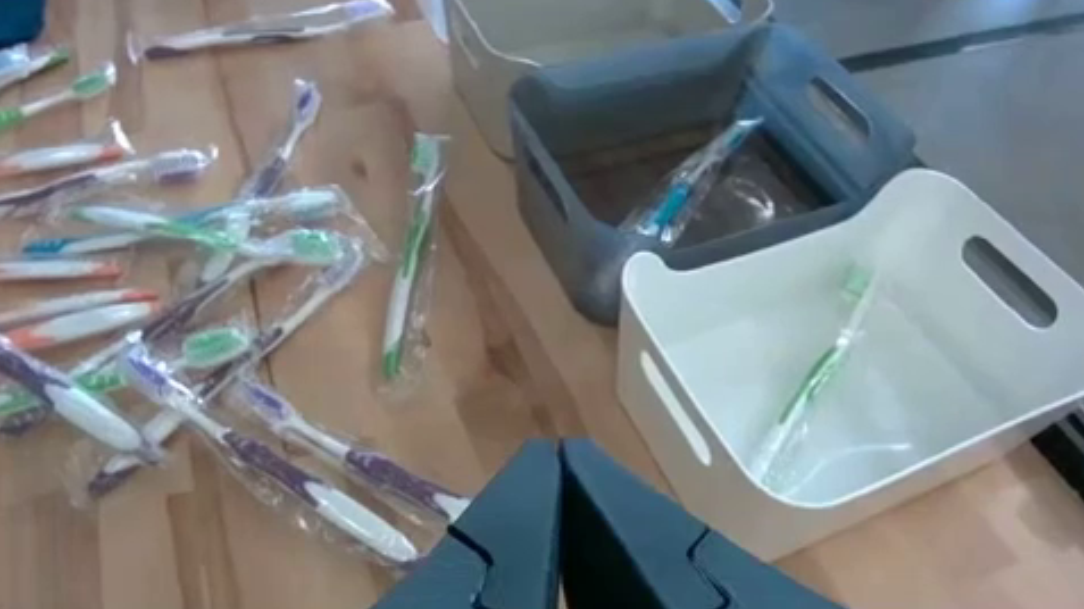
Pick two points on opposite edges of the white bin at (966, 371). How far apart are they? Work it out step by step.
True span ≈ 20.6 cm
Opposite edges: (643, 436), (1042, 255)
Span in pixels = √((1042 - 643)² + (436 - 255)²) = 438 px
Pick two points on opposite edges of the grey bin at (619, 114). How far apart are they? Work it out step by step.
True span ≈ 20.6 cm
Opposite edges: (526, 219), (846, 73)
Span in pixels = √((846 - 526)² + (219 - 73)²) = 352 px
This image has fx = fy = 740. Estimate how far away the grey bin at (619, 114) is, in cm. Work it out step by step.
Depth = focal length · true span / span in pixels = 740 · 20.6 / 352 = 43.3 cm
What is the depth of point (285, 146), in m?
0.493
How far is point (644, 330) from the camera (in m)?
0.316
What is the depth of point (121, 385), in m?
0.372
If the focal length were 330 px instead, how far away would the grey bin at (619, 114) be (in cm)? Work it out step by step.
Depth = focal length · true span / span in pixels = 330 · 20.6 / 352 = 19.3 cm
